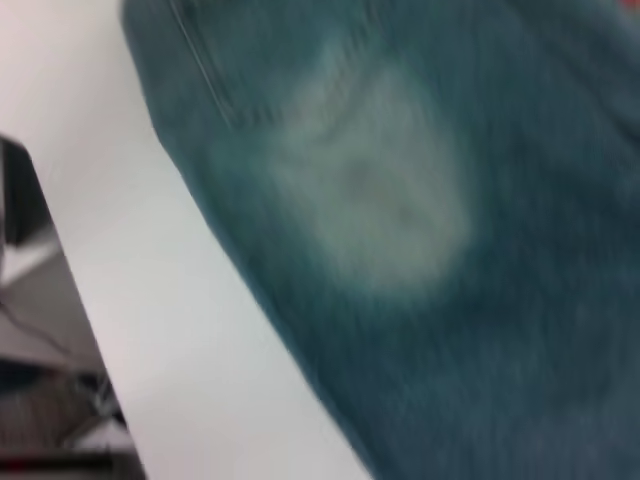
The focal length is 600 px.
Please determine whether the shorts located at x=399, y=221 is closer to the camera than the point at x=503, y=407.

No.

